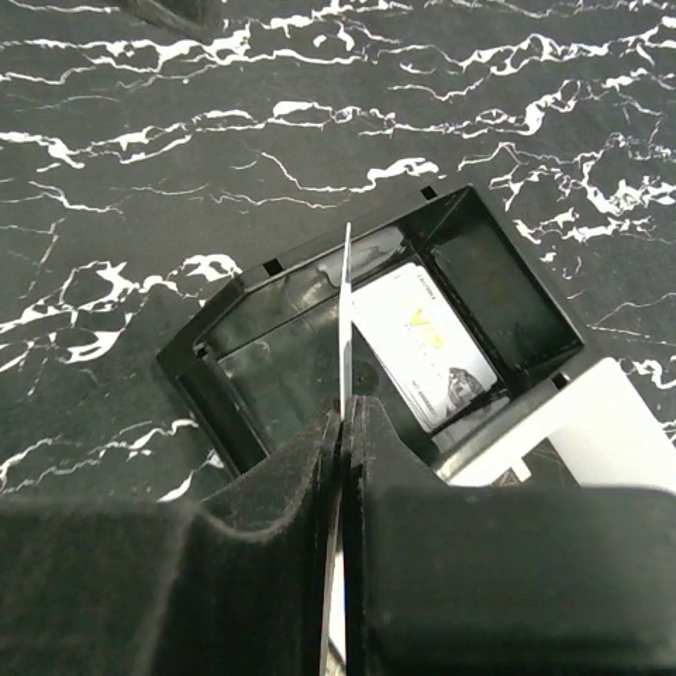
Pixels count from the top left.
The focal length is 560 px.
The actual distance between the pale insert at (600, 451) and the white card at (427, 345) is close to 11 centimeters.
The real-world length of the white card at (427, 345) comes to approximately 9 centimeters.
